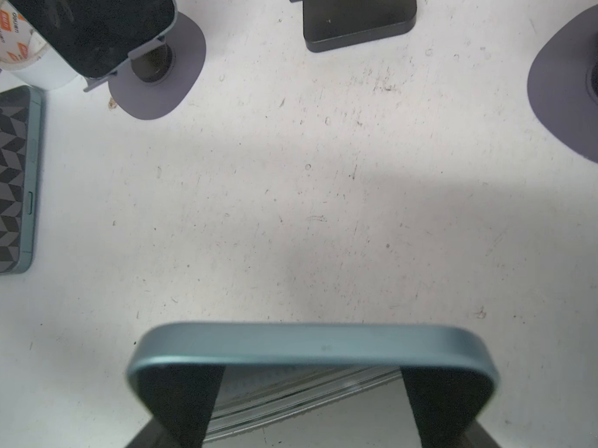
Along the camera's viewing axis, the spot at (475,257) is 0.148m out.
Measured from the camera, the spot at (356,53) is 0.189m away.
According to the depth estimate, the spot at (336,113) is 0.185m from the camera.
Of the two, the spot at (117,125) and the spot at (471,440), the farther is the spot at (117,125).
